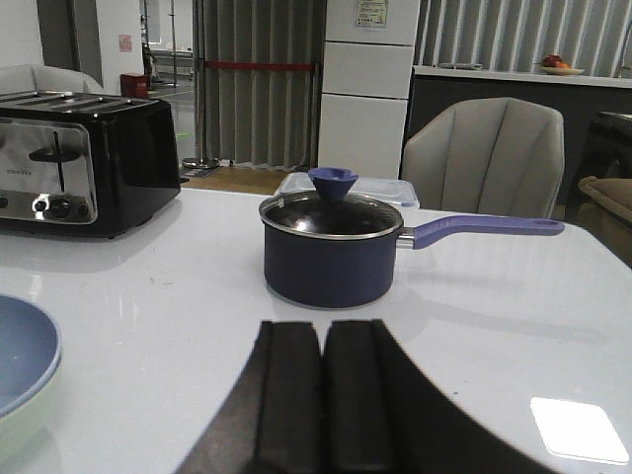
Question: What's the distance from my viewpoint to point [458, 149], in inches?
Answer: 62.4

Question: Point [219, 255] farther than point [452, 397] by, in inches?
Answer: 9.7

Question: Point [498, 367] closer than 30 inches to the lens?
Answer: Yes

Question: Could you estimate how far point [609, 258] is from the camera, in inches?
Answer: 29.4

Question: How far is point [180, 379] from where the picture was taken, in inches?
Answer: 16.6

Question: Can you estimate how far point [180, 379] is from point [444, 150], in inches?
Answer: 52.8

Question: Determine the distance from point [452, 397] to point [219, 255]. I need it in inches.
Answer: 14.4

